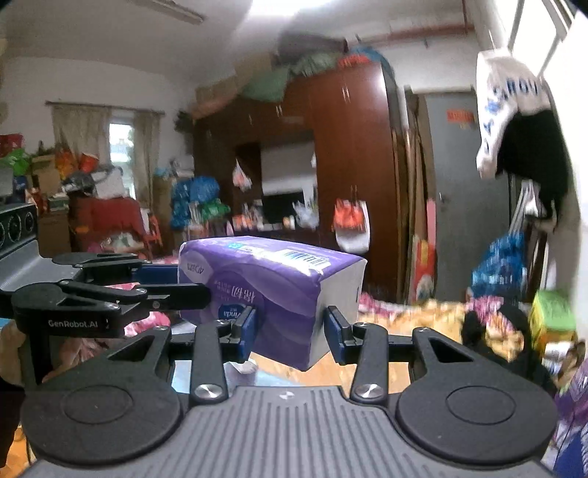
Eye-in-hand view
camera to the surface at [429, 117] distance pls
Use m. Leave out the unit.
2.14

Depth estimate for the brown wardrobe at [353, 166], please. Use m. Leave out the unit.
2.36

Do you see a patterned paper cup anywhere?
No.

